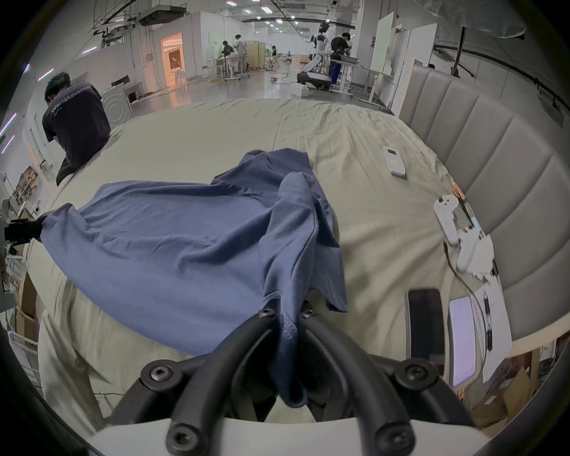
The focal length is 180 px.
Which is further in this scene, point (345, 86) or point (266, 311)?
point (345, 86)

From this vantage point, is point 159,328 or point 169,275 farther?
point 169,275

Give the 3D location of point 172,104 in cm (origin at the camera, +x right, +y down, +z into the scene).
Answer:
(-251.8, -270.6, 276.1)

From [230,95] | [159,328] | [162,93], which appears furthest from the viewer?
[162,93]

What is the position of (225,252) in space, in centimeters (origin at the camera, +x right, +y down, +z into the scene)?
(-8.2, 3.4, 23.3)

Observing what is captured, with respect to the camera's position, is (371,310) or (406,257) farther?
(406,257)

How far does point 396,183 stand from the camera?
366mm

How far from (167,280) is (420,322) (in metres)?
0.37

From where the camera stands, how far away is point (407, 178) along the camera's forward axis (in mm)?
383

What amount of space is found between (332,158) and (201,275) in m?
0.38

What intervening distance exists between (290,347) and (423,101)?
3.113ft

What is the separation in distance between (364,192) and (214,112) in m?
0.69

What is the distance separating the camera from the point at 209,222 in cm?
27.1

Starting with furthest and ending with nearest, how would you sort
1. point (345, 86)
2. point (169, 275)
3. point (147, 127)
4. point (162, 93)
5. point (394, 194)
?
1. point (162, 93)
2. point (345, 86)
3. point (147, 127)
4. point (394, 194)
5. point (169, 275)

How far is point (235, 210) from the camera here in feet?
0.95

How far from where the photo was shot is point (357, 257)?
256 mm

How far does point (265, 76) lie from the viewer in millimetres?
3828

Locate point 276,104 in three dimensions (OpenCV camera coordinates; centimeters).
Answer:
(-4.0, -56.0, 67.3)

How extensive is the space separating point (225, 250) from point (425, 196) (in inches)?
18.26

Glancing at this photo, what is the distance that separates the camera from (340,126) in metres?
0.54

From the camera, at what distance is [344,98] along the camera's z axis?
8.617ft

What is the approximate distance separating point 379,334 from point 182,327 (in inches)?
10.12

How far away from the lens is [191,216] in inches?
10.89
